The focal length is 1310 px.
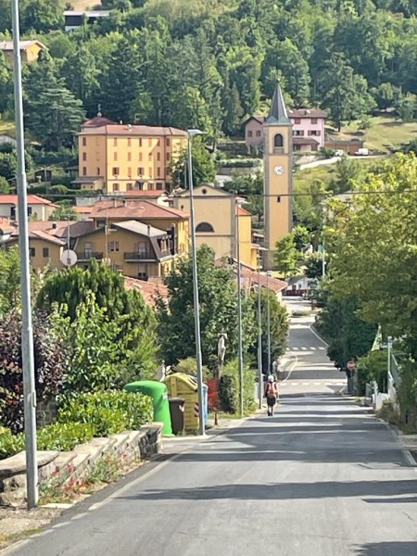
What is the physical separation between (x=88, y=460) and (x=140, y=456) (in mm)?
4276

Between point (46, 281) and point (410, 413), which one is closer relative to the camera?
point (410, 413)

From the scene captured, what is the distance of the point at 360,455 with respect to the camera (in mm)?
23297

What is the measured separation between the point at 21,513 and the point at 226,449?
11754mm

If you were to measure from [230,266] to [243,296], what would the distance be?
2.44 m

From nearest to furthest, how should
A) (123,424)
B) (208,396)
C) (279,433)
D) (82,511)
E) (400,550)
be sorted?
(400,550) → (82,511) → (123,424) → (279,433) → (208,396)

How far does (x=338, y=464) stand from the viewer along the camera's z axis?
21188 millimetres

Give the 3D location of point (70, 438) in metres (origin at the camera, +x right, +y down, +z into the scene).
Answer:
(-1.84, 2.15, 17.59)

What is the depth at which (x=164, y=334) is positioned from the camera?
4550cm

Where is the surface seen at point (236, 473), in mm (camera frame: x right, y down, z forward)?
(419, 2893, 19469)

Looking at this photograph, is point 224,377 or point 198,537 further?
point 224,377

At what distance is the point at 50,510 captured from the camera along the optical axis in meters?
14.4

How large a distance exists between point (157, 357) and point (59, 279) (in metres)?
4.40

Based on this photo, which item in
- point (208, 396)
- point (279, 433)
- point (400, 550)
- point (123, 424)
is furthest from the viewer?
point (208, 396)

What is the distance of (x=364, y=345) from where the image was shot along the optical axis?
73.9 metres

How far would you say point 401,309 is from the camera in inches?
1244

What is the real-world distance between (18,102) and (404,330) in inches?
748

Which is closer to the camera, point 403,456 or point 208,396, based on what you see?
point 403,456

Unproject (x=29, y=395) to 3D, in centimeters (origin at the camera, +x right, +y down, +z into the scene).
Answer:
(-201, 131, 1470)

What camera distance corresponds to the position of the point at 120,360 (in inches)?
1436

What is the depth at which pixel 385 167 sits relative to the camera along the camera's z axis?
4125 cm

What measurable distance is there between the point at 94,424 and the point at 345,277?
2028 cm

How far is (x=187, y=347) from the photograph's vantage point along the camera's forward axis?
45188 millimetres
